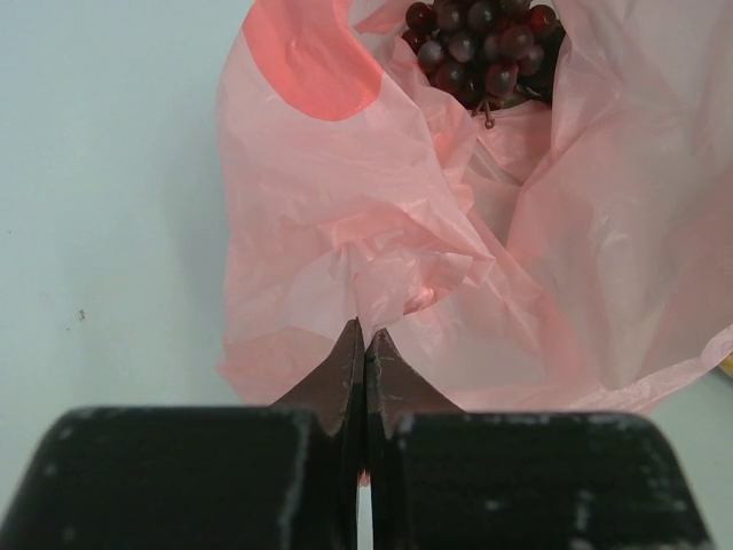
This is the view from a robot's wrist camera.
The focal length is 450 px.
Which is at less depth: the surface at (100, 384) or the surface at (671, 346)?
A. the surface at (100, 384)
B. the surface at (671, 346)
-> B.
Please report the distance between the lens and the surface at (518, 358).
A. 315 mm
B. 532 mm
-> A.
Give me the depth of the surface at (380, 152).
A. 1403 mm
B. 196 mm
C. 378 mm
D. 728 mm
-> B.
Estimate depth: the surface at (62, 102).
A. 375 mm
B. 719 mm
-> A.
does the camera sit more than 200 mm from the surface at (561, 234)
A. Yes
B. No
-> A.
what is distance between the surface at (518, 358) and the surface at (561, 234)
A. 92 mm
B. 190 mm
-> A.
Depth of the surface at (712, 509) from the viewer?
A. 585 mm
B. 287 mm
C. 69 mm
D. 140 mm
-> B.
